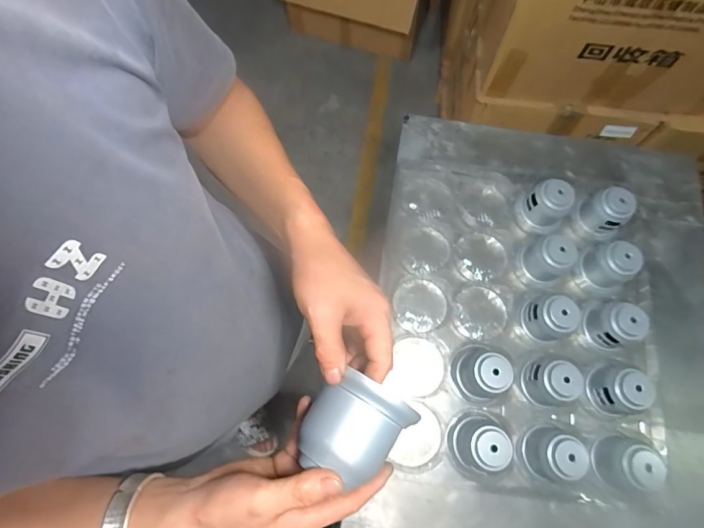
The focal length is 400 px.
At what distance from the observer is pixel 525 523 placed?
2.039 feet

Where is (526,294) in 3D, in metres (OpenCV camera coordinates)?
(0.321, 0.055, 0.737)

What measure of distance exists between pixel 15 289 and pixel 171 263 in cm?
9.8

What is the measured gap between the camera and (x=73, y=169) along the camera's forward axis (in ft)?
0.679

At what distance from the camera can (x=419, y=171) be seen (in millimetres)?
813

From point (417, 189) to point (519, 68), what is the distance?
0.525 m

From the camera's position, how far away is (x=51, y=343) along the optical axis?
0.712 feet

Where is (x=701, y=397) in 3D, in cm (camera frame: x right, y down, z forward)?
(59.6, 22.7, 68.5)

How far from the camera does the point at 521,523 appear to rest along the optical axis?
62.2 cm

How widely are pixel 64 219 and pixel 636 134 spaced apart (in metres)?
1.408

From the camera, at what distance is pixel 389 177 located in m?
1.912

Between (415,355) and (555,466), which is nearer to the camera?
(555,466)

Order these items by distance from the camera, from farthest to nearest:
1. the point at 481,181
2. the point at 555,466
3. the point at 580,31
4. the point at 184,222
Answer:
the point at 580,31 > the point at 481,181 > the point at 555,466 > the point at 184,222

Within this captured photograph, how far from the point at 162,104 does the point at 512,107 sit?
3.621ft

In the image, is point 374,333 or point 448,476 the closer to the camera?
point 374,333

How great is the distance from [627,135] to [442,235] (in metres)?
0.761

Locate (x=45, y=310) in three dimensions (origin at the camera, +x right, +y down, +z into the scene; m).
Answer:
(-0.162, 0.025, 0.211)

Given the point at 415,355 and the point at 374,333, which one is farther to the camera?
the point at 415,355

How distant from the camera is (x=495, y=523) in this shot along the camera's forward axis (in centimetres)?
62.1

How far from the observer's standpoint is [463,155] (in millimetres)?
840

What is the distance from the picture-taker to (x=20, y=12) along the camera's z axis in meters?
0.177

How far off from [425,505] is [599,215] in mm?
578

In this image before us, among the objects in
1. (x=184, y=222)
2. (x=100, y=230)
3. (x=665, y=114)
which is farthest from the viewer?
(x=665, y=114)
